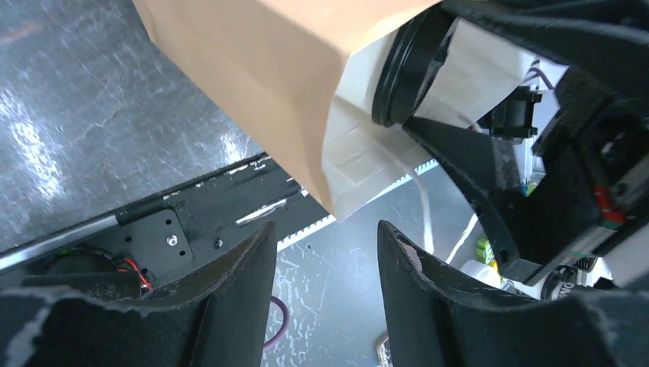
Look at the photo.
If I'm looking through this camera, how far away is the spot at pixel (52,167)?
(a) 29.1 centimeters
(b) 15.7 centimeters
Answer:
a
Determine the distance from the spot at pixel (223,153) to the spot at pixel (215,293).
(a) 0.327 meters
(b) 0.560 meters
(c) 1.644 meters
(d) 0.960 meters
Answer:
a
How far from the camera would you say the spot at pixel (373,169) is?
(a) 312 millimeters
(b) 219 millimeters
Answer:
b
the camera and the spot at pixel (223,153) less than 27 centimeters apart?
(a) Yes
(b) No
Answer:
b
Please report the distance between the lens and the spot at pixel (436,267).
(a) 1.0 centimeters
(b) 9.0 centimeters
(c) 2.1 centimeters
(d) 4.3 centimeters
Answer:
b
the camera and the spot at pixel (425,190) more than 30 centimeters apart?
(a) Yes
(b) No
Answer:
a
